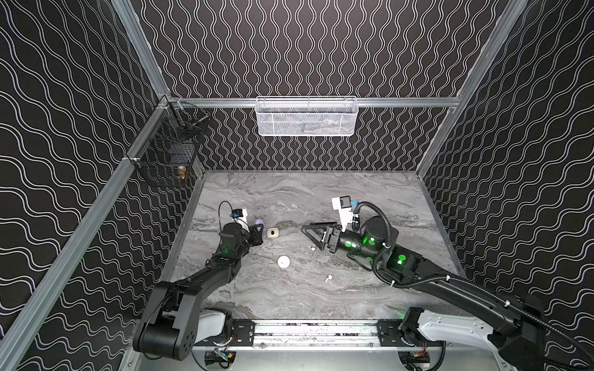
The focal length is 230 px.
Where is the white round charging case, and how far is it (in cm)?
(283, 261), 90.1 cm
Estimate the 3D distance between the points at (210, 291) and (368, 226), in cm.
40.2
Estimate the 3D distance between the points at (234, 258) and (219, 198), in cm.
49.5
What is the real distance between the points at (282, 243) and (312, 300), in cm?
25.7
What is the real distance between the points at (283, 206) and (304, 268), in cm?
31.3
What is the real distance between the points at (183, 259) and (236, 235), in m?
0.376
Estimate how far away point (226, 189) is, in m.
1.158
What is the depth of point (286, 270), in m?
0.901
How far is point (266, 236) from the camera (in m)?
0.981
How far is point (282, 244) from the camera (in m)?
0.974
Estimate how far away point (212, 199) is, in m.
1.129
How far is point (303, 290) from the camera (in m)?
0.856
